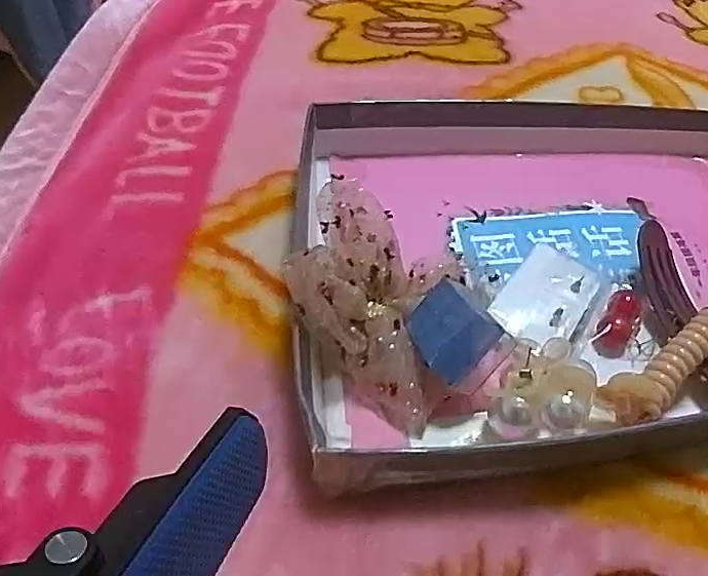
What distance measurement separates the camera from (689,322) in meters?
0.26

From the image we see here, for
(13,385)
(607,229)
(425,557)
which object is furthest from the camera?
(607,229)

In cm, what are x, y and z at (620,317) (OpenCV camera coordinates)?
(12.4, 1.5, 27.7)

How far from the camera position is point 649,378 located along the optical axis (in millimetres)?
242

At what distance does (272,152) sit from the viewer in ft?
1.31

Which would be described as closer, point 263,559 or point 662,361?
point 263,559

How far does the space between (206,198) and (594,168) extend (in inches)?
9.73

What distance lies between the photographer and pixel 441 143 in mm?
388

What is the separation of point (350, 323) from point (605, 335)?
0.12m

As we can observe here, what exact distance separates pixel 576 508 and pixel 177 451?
0.17 meters

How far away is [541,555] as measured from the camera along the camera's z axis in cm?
22.4

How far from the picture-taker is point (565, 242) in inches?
13.20

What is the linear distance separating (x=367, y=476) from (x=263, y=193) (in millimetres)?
196

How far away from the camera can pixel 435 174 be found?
1.250 feet

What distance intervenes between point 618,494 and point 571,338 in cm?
7.7

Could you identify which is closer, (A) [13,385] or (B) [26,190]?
(A) [13,385]

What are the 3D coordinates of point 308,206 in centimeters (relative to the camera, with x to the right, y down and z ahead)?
(-2.4, -4.0, 31.8)

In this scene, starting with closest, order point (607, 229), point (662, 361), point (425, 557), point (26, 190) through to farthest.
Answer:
point (425, 557) < point (662, 361) < point (607, 229) < point (26, 190)

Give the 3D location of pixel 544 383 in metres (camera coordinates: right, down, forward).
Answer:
(0.073, 0.038, 0.239)

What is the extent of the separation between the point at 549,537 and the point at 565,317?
0.11 m

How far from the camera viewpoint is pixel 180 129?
41.3cm

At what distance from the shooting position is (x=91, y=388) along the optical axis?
28.1 cm
